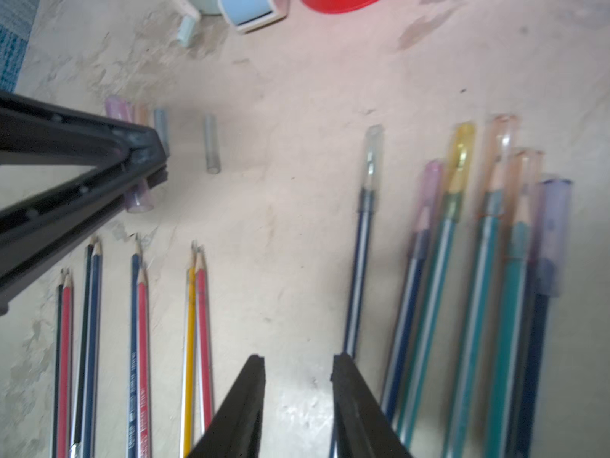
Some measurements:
Q1. I'd like to know the distance between point (528, 183) and point (46, 241). Report lengths in inches.
A1. 7.7

Q2. camera to point (528, 183) distance pls
Report lengths in inches.
A2. 4.7

Q3. Between point (153, 162) and point (120, 441), how far is it in inches?
A3. 8.0

Q4. Say whether point (153, 162) sits closer to the lens than point (120, 441) does. True or false?
A4. True.

Q5. Where along the depth axis is point (571, 439), counting from the camera in inches?
A5. 4.1

Q6. Please verify whether the lens is less than 3 inches from point (359, 365). True or false?
A6. False.

